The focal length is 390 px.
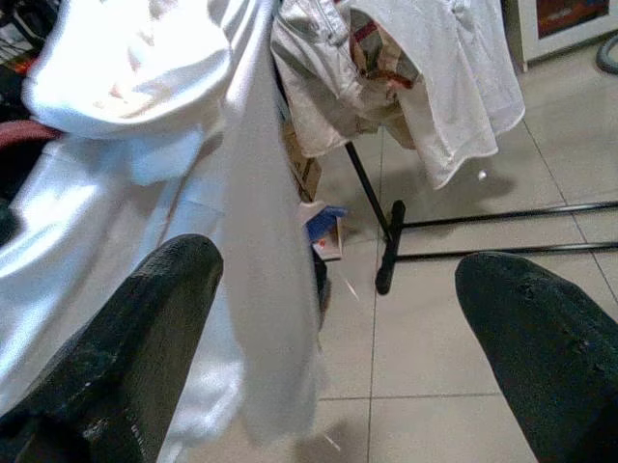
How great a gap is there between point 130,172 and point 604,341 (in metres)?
0.214

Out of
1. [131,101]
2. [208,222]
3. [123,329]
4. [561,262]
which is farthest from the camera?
[561,262]

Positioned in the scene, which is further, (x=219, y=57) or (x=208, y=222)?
(x=208, y=222)

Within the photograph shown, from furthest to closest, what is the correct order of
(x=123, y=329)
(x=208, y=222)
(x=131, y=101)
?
1. (x=208, y=222)
2. (x=131, y=101)
3. (x=123, y=329)

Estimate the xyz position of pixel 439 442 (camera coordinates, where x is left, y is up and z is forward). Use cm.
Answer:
(-26.0, -42.8, 76.7)

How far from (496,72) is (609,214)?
0.456 meters

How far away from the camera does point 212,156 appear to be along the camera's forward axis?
9.54 inches

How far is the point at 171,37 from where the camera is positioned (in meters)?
0.198

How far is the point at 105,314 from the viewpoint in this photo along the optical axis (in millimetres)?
65

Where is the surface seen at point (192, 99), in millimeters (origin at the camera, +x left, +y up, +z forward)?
(57, 62, 189)

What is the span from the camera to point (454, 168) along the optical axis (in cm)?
84.8

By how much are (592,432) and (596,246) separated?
1022 mm

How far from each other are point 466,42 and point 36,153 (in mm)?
782

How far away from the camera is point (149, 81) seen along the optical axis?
0.182m

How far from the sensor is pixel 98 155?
0.206 m

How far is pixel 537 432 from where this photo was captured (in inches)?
2.94

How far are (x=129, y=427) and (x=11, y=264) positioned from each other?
17.1cm

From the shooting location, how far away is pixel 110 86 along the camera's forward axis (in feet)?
0.603

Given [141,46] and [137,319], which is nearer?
[137,319]

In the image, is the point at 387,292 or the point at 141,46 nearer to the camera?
the point at 141,46

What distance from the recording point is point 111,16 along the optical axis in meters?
0.200

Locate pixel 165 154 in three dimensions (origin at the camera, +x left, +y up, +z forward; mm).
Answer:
(76, 38, 204)

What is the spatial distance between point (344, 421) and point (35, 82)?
885 millimetres
